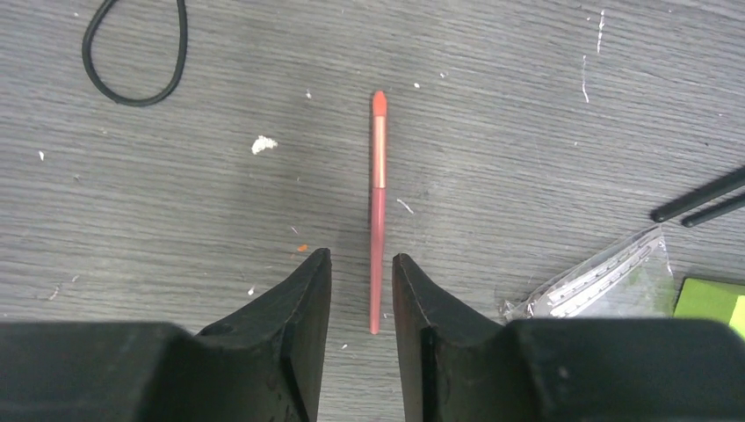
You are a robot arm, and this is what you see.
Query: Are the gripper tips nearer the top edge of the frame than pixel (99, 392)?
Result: yes
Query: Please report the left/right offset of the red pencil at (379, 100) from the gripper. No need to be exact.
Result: 8 mm to the right
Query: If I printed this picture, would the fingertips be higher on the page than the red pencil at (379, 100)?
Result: no
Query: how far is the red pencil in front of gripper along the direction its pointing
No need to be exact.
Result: 54 mm
